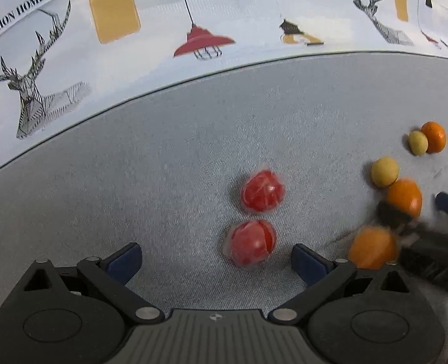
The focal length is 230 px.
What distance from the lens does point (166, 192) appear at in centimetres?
17.2

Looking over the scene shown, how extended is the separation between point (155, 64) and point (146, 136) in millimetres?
109

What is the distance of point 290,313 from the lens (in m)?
0.06

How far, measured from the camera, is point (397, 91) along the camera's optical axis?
22.6 centimetres

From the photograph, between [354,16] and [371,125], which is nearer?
[371,125]

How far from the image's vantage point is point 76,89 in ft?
0.76

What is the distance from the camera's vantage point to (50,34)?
0.20 metres

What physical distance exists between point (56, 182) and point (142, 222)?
10.4 centimetres

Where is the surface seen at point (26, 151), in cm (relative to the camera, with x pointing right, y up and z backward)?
(-23.0, 3.8, -20.0)

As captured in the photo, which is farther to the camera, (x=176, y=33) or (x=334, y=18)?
(x=334, y=18)

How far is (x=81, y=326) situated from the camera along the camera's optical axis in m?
0.04

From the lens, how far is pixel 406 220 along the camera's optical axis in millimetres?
131

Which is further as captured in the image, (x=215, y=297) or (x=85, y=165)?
(x=85, y=165)

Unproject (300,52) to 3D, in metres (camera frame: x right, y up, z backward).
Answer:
(0.097, 0.163, -0.249)

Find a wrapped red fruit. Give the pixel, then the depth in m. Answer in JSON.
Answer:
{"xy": [250, 244], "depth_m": 0.132}

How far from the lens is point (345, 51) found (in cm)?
25.8

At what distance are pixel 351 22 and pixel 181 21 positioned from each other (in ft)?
0.95

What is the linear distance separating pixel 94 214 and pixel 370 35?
0.47 metres
